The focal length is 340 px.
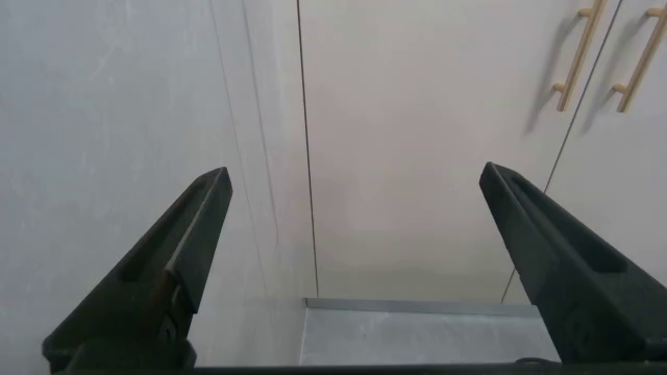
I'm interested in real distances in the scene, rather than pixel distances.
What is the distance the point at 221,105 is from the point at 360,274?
0.51 metres

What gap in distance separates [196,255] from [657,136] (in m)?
0.69

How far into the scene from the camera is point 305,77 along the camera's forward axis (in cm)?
47.3

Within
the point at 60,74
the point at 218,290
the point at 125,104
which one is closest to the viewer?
the point at 60,74

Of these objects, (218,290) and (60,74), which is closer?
(60,74)

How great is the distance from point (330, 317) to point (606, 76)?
2.284 ft

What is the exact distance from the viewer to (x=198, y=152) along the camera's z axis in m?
0.24

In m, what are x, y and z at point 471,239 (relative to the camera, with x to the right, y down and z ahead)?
(0.261, 0.089, 0.638)

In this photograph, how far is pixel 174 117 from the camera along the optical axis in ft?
0.69

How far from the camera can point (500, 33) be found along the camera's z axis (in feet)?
1.43

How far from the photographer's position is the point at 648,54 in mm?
425

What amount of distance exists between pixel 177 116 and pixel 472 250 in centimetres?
59.8

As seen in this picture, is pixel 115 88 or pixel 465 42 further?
pixel 465 42

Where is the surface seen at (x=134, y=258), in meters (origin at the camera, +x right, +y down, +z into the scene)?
(-0.048, 0.016, 0.081)

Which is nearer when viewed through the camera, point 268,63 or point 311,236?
point 268,63

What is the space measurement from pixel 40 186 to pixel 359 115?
42.2 centimetres

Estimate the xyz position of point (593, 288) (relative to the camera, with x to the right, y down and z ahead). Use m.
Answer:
(0.056, 0.021, 0.072)

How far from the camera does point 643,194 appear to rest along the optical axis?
1.880 ft

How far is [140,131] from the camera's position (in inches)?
7.02

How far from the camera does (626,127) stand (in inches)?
19.97

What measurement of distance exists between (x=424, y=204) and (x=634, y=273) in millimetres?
528

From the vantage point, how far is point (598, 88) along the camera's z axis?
0.48 meters

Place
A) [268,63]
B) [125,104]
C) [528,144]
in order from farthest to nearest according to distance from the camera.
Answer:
[528,144] > [268,63] > [125,104]
